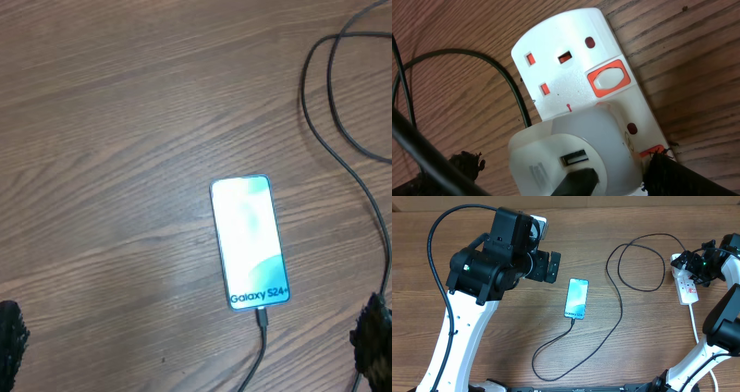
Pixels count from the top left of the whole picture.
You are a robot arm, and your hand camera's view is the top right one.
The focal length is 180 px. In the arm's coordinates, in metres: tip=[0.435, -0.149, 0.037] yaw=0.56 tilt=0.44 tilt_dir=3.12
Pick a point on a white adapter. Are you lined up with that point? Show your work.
White adapter: at (571, 147)
Going straight down, the gripper lands at: (563, 162)
Offset right in the image ≈ 0.009 m
Offset up in the image ≈ 0.017 m
Image right, in the arm's axes = (cos(yaw), sin(yaw)) = (cos(0.56), sin(0.56)) = (0.847, 0.531)
Image up, in the arm's axes = (-sin(yaw), cos(yaw)) = (-0.531, 0.847)
Move = offset right × image right + offset up × image up = 0.009 × (0.847, 0.531) + 0.017 × (-0.531, 0.847) = (-0.001, 0.019) m
New position = tip + move = (0.435, -0.149) + (-0.001, 0.019) = (0.434, -0.130) m
Distance to move = √((-0.001)² + 0.019²) = 0.019 m
Lined up (within 0.02 m)? 0.019 < 0.02, so yes
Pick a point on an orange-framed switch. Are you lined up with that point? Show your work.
Orange-framed switch: at (608, 78)
Going straight down, the gripper lands at: (563, 162)
Offset right in the image ≈ 0.018 m
Offset up in the image ≈ 0.044 m
Image right, in the arm's axes = (cos(yaw), sin(yaw)) = (cos(0.56), sin(0.56)) = (0.847, 0.531)
Image up, in the arm's axes = (-sin(yaw), cos(yaw)) = (-0.531, 0.847)
Move = offset right × image right + offset up × image up = 0.018 × (0.847, 0.531) + 0.044 × (-0.531, 0.847) = (-0.008, 0.047) m
New position = tip + move = (0.435, -0.149) + (-0.008, 0.047) = (0.427, -0.102) m
Distance to move = √((-0.008)² + 0.047²) = 0.048 m
Lined up (within 0.02 m)? 0.048 ≥ 0.02, so no
